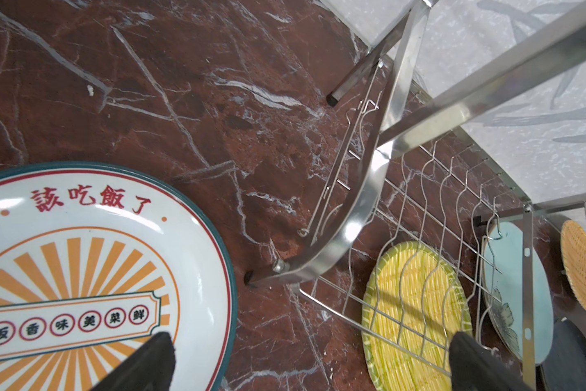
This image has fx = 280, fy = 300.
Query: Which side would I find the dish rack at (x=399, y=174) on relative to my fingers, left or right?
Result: right
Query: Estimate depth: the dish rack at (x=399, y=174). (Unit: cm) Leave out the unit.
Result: 38.9
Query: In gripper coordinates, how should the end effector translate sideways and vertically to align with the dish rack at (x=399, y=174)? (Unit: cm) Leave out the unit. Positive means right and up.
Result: [12.8, -6.7]
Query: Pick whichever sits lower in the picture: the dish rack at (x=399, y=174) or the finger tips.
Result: the finger tips
